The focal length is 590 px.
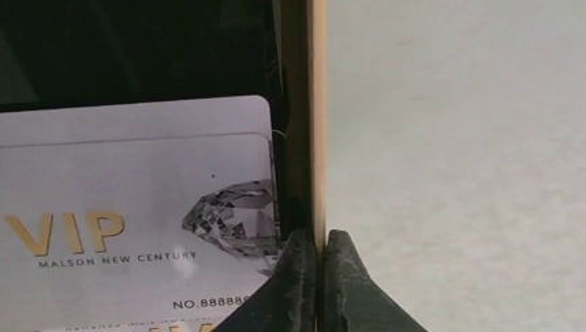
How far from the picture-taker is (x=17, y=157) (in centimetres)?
14.6

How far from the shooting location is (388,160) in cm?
17.4

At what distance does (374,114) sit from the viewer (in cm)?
17.0

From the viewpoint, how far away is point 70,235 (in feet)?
0.500

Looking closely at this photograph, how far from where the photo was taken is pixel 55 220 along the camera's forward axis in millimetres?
151

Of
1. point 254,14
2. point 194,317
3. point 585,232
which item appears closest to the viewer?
point 254,14

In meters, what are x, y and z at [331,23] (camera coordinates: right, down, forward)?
(0.011, -0.039, 0.161)

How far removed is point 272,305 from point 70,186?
7.7 centimetres

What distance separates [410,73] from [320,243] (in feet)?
0.201

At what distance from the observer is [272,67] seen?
142mm

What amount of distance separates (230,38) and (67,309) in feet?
0.276

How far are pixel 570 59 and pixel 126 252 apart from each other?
13.6cm

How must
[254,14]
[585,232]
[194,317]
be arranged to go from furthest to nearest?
[585,232] → [194,317] → [254,14]

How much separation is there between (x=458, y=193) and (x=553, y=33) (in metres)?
0.054

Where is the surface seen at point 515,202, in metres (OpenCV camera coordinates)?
(0.070, 0.012, 0.180)

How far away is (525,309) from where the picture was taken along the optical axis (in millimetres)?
192

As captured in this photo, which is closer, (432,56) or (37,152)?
(37,152)

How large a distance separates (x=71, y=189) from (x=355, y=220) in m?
0.081

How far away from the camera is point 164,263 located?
0.509ft

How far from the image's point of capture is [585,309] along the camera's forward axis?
19.4 cm

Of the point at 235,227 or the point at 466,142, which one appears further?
the point at 466,142

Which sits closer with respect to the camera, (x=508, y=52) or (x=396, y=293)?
(x=508, y=52)

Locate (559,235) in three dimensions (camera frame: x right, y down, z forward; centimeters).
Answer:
(8.6, 2.3, 18.5)
